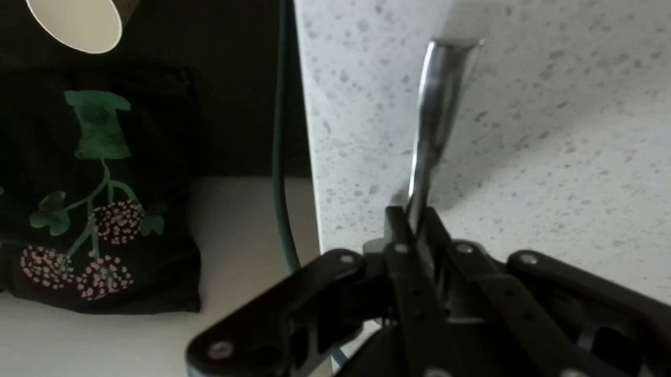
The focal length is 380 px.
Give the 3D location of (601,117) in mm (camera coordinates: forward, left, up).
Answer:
(131, -89, 25)

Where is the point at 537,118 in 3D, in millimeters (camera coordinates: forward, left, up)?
(132, -68, 25)

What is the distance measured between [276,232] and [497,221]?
52.5 cm

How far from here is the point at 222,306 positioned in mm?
583

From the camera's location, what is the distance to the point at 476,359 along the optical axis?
0.084m

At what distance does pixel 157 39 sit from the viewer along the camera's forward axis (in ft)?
1.649

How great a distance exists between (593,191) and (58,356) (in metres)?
0.653

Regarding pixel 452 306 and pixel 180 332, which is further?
pixel 180 332

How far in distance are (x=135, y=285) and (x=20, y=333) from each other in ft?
0.613

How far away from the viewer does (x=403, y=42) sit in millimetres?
111

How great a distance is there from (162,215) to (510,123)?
0.516 metres

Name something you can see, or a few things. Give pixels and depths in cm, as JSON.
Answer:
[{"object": "spoon", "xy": [440, 99], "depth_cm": 12.0}, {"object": "counter", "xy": [550, 173], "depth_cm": 15.2}]

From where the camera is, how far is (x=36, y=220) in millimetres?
479

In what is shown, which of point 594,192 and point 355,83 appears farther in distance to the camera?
point 594,192

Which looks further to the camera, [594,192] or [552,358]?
[594,192]

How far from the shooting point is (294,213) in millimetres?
684

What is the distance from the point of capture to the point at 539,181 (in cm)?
15.6

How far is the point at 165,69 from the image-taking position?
1.731ft
